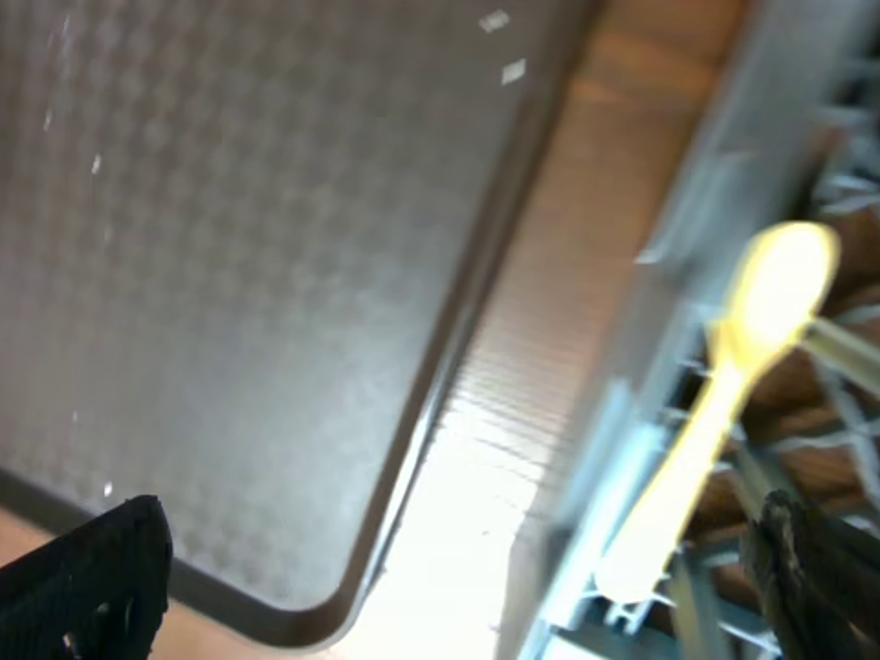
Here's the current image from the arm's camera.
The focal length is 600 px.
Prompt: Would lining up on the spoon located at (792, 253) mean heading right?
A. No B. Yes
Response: B. Yes

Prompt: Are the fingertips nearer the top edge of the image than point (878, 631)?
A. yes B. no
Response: A. yes

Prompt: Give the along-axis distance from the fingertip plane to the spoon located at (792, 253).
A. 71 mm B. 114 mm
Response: B. 114 mm

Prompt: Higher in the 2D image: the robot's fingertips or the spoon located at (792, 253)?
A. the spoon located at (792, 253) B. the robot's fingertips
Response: A. the spoon located at (792, 253)

